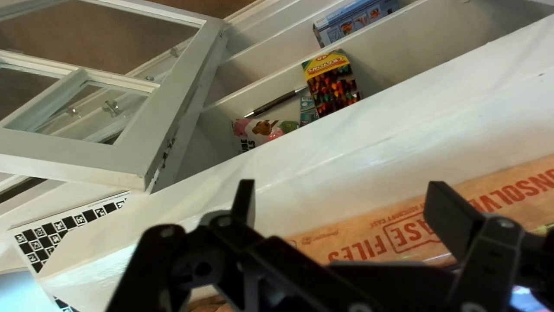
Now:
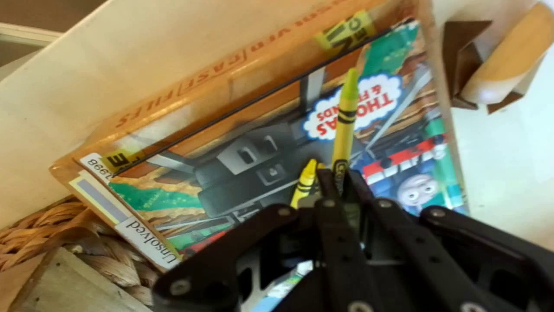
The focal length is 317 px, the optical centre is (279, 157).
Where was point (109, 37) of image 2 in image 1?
[320, 182]
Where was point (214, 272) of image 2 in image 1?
on the gripper
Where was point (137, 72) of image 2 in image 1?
[332, 206]
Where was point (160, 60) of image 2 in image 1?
[355, 199]
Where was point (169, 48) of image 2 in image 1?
[367, 191]
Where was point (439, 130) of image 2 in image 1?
out of view
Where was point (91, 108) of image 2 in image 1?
[280, 230]
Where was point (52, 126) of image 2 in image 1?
hidden
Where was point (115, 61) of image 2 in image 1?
[317, 198]
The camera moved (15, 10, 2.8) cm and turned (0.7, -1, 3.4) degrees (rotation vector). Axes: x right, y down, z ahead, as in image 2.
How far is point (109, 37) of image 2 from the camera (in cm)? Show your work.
Match in image 1: (320, 182)
Lens distortion: small
Without the rotation = (320, 182) rotated by (-0.7, 1, -3.4) degrees = (327, 183)
Parallax in x = 327 - 109 = 218 px
Pixels from centre = 327 - 279 = 48 px
Depth = (focal length * move right - pixels from centre * move ahead) / parallax = (317 * 15 - 48 * 2.8) / 218 = (4755 - 134.4) / 218 = 4620.6 / 218 = 21.2 cm
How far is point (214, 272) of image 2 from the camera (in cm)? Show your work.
Match in image 1: it moves with the camera, so can't triangulate
Estimated depth ≈ 8.9 cm
